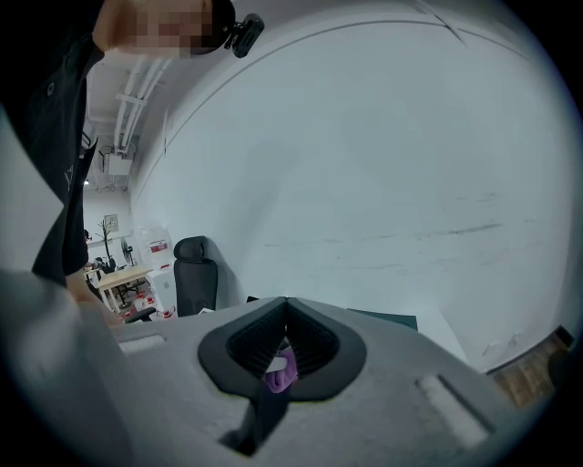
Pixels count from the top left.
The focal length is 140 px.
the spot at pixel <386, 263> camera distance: 421 mm
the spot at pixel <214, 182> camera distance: 741 mm
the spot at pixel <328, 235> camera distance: 503 mm
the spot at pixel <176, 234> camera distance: 1086 mm
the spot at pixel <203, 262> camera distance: 769 mm
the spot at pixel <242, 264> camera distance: 720 mm
